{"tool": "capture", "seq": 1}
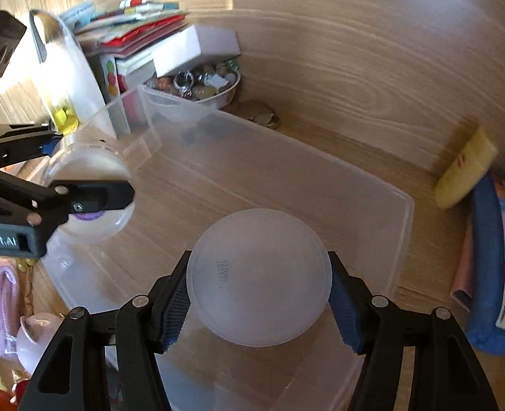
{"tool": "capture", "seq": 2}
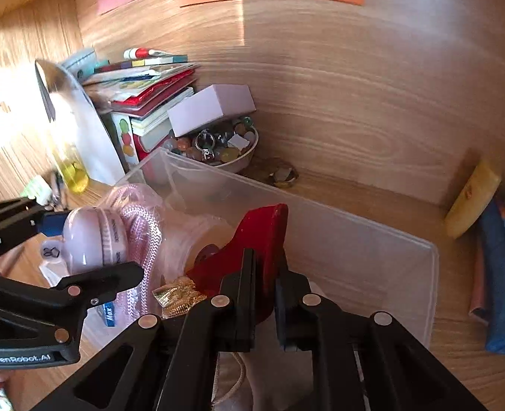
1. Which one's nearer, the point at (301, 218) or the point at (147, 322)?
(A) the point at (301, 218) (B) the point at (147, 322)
(B) the point at (147, 322)
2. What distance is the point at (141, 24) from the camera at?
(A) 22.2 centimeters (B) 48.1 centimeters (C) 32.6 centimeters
(A) 22.2 centimeters
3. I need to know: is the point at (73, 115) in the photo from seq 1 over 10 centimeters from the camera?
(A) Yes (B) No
(A) Yes
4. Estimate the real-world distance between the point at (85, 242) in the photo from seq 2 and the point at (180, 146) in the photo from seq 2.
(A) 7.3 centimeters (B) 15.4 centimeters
(B) 15.4 centimeters
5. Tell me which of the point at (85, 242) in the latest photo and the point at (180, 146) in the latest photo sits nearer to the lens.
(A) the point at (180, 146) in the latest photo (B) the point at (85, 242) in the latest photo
(B) the point at (85, 242) in the latest photo
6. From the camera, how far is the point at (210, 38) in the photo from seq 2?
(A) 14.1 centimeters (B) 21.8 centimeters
(B) 21.8 centimeters
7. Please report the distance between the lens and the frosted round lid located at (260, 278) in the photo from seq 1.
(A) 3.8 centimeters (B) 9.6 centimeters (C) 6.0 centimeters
(B) 9.6 centimeters
